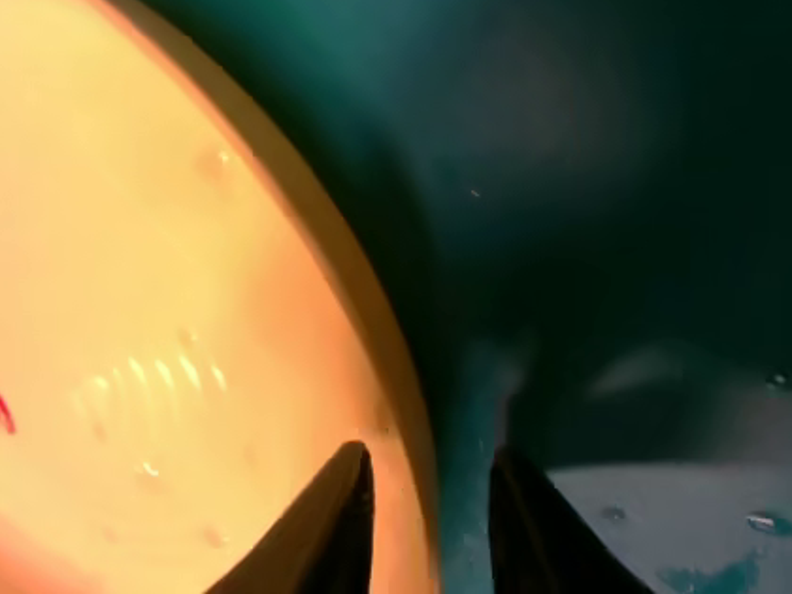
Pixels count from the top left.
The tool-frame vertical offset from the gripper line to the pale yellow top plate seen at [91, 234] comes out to 0.027 meters up.
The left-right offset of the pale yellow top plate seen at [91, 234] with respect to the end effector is 0.063 meters left.
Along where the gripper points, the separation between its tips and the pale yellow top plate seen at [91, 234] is 0.033 meters.
